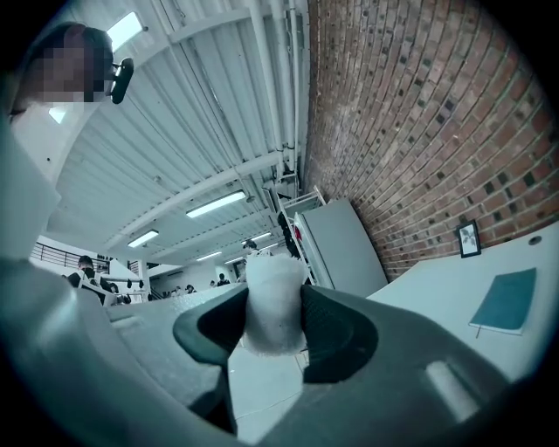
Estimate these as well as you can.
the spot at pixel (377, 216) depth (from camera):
37.5 in
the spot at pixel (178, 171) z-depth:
70.6 in
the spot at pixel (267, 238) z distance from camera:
179.7 in
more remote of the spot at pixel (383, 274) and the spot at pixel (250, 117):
the spot at pixel (250, 117)
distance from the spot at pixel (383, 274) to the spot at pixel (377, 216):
21.1 in
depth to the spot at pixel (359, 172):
38.8 in
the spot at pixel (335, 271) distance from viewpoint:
40.0 in
